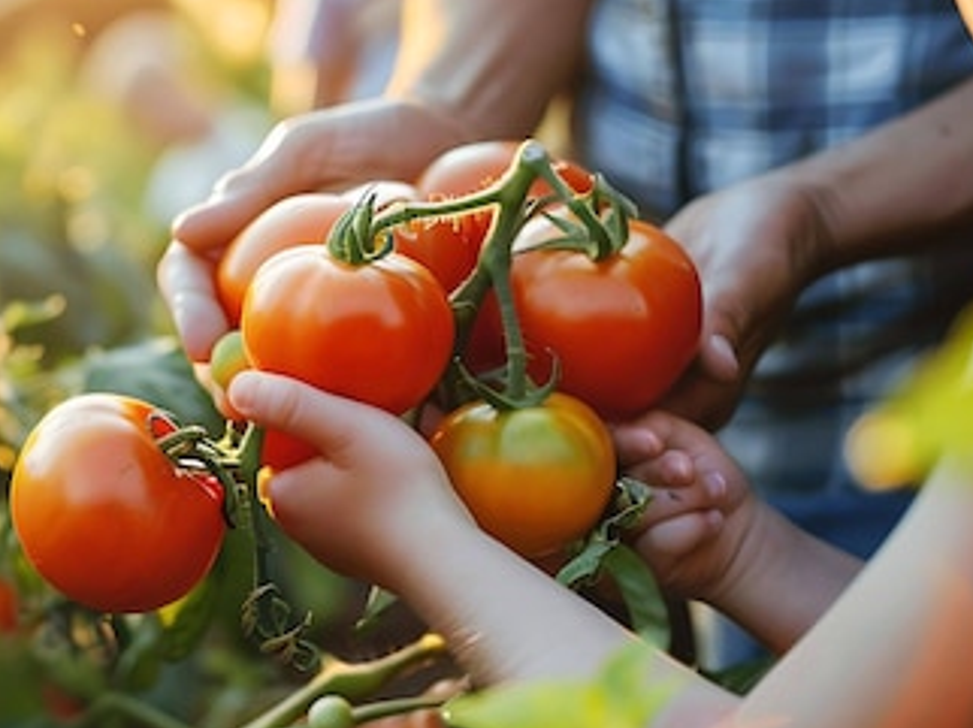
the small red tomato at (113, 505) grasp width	7.0 cm
